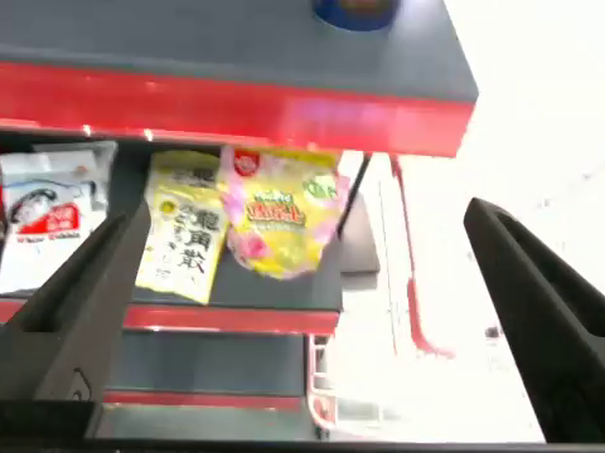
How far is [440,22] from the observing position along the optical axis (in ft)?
1.097

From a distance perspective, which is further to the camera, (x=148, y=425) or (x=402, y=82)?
(x=148, y=425)

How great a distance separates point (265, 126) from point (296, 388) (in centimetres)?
81.3

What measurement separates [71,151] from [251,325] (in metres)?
0.407

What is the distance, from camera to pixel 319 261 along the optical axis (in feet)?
2.207

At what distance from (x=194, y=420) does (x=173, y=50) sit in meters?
0.983

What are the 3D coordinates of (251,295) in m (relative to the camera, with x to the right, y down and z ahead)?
(-0.080, 0.106, 0.634)

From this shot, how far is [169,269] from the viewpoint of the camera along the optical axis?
0.609m

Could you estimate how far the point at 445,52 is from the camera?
310 millimetres

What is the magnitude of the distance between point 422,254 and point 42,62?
392 mm

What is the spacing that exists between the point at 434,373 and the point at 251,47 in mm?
1128

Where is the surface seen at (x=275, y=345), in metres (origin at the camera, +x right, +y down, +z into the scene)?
(-0.067, 0.288, 0.995)

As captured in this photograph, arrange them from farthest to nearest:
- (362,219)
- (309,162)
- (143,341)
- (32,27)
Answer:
(362,219)
(143,341)
(309,162)
(32,27)

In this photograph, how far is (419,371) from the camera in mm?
1185

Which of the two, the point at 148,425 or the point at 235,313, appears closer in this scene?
the point at 235,313

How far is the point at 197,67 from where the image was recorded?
0.259 meters

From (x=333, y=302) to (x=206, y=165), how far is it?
0.325 meters

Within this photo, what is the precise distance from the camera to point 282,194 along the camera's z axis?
1.778 feet

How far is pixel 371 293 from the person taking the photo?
1275 mm

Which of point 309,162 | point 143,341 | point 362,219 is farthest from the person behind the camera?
point 362,219

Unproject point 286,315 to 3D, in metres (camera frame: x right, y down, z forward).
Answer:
(-0.025, 0.138, 0.640)

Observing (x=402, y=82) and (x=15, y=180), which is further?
(x=15, y=180)

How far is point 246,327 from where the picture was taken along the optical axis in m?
0.647
